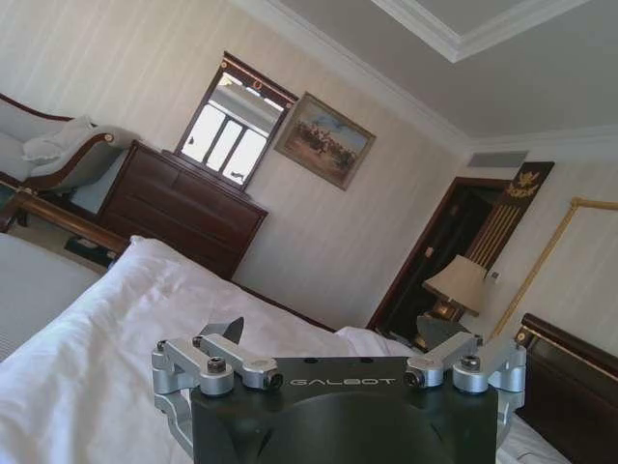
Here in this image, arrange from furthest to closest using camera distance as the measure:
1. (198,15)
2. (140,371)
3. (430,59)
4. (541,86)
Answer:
(198,15)
(430,59)
(541,86)
(140,371)

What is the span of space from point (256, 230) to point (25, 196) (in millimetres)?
1797

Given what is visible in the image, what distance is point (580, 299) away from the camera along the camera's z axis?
208.2cm

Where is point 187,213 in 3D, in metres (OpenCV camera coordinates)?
(-0.978, -0.193, 3.009)

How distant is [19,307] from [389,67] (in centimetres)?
314.1

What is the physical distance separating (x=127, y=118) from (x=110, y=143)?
2.491 ft

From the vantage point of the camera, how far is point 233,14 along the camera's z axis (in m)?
3.219

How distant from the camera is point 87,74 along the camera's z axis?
3.093 meters

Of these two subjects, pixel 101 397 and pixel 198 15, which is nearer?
pixel 101 397

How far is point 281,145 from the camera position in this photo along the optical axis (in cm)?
348.7

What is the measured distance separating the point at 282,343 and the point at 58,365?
2.507ft

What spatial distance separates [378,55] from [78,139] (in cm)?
239.3

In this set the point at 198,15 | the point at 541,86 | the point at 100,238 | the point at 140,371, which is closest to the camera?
the point at 140,371

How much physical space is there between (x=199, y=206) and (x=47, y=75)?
1628 millimetres

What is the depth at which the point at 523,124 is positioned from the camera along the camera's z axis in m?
2.996

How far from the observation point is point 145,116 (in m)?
3.233

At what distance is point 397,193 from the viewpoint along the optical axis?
379.0cm

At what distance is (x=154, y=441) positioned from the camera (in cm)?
63.5

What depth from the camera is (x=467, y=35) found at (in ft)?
8.279

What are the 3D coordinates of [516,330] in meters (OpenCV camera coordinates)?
(1.272, 0.575, 2.352)

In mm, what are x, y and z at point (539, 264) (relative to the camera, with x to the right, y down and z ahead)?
(1465, 172, 2434)

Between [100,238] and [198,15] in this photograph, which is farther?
[198,15]
